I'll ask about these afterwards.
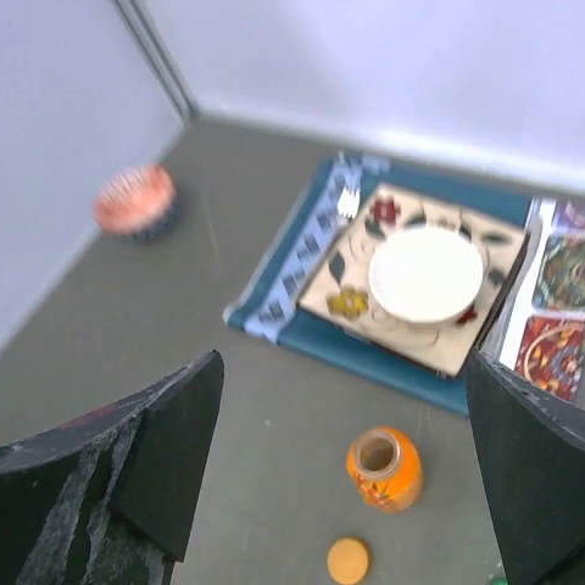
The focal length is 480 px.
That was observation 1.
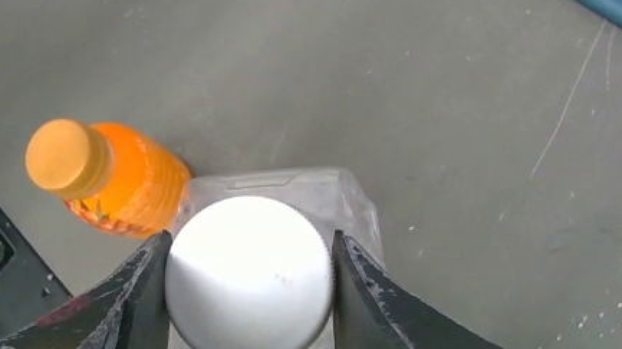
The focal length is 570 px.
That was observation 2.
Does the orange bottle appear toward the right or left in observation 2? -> Left.
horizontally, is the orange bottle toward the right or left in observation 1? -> Right.
